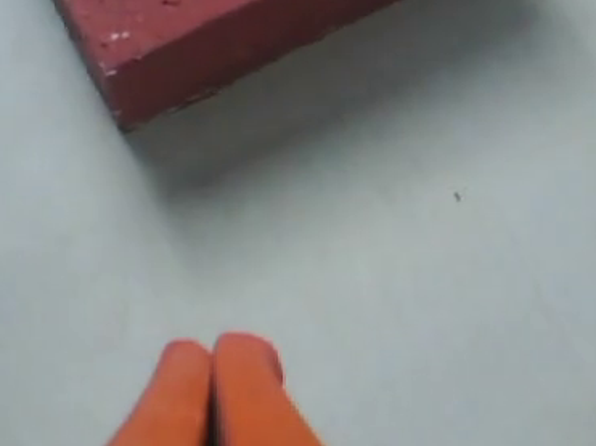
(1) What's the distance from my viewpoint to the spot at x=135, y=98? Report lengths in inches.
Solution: I'd say 6.9 in.
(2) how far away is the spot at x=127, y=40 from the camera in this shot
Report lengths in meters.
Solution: Close to 0.152 m.
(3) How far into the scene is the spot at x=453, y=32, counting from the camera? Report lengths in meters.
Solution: It's roughly 0.219 m from the lens.
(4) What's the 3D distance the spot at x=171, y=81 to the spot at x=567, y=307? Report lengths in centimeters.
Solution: About 11.6 cm apart.
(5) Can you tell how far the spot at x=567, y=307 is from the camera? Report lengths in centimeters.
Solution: That's 21.1 cm.
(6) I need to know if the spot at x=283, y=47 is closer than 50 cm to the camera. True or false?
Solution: true
